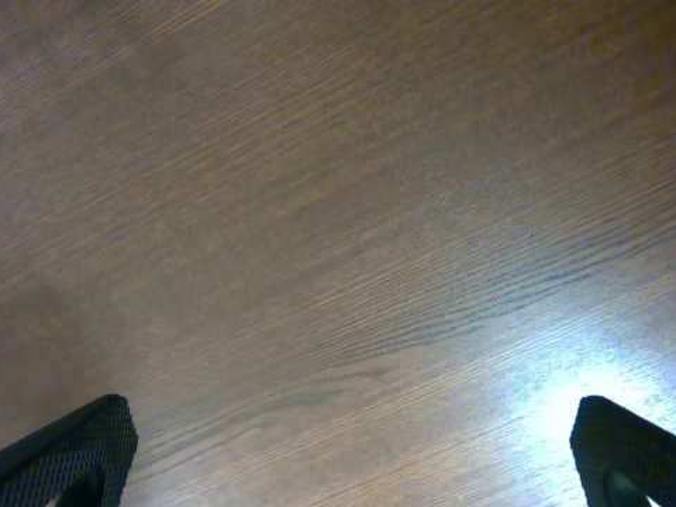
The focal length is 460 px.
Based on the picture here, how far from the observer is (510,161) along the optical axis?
30.9cm

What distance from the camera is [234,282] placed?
331mm

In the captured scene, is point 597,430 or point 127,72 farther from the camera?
point 127,72

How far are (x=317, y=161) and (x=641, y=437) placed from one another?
269mm

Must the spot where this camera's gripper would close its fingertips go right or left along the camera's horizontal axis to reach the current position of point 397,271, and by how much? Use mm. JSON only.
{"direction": "right", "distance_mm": 40}

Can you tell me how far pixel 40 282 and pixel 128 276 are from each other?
67 millimetres

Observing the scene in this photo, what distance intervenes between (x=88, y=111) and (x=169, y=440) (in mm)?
247

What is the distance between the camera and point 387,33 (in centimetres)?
30.2

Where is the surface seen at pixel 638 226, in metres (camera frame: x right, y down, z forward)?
(0.209, -0.019, 0.309)

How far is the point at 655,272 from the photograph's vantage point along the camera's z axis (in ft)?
1.026

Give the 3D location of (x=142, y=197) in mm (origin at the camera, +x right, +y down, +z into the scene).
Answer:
(-138, -39, 326)

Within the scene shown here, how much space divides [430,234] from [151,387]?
9.27 inches

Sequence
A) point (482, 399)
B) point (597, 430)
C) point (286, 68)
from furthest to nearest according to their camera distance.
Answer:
point (482, 399) → point (286, 68) → point (597, 430)

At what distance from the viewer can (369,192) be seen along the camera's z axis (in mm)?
317

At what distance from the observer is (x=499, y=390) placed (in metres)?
0.331

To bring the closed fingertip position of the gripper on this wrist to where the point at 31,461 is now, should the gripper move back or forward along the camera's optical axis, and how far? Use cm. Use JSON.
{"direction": "back", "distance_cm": 2.7}

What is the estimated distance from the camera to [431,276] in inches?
12.69

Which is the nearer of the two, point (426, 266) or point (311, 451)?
point (426, 266)

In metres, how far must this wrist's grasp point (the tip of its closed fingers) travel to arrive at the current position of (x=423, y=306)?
0.238

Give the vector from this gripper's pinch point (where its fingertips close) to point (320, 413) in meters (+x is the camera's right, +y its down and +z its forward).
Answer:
(-0.015, 0.084, 0.246)

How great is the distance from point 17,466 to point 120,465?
2.9 centimetres

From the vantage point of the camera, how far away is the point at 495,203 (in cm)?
31.3

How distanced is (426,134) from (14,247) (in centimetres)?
30.6

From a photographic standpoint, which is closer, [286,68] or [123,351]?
[286,68]

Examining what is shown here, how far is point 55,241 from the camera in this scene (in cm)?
33.4

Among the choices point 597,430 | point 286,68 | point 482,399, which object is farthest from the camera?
point 482,399

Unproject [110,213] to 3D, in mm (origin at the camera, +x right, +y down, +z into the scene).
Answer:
(-162, -29, 329)
